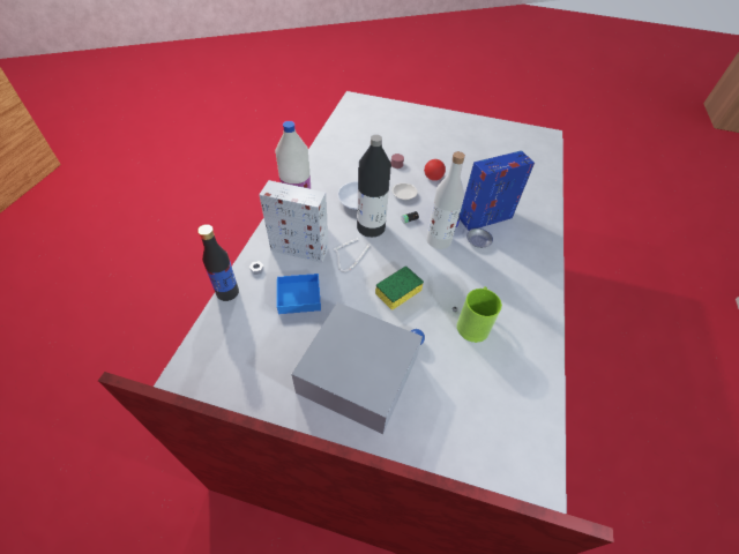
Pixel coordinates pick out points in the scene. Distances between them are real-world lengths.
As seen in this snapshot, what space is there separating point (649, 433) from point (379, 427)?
1305 millimetres

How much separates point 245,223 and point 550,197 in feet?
4.929

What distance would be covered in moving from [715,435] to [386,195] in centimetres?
158.4

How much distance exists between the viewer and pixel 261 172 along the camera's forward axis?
8.282 ft

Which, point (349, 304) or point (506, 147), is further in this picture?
point (506, 147)

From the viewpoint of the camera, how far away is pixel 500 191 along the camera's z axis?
1231 mm

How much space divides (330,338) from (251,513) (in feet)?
2.748

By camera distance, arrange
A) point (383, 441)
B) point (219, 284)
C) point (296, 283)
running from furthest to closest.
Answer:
point (296, 283)
point (219, 284)
point (383, 441)

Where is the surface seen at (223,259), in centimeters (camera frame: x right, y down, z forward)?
(-34.7, -4.3, 101.3)

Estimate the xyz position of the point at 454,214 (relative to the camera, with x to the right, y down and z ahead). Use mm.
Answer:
(231, -171, 1162)

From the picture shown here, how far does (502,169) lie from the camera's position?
1.172 m

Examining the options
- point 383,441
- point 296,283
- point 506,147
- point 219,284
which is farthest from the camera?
point 506,147

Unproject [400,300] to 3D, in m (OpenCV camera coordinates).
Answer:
(0.079, 0.061, 1.108)

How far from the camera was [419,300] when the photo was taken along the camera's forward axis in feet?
3.745

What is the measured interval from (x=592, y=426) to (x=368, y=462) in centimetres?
127.0

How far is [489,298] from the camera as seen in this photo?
1.045 meters

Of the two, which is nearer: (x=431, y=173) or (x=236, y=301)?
(x=236, y=301)

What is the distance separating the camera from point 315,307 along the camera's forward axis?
109.4 centimetres

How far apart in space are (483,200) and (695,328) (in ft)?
4.690

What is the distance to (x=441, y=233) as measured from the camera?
3.988 ft

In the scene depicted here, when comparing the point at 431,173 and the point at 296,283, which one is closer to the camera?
the point at 296,283

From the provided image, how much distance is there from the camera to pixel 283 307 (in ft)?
3.529

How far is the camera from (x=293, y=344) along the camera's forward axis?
3.418 ft
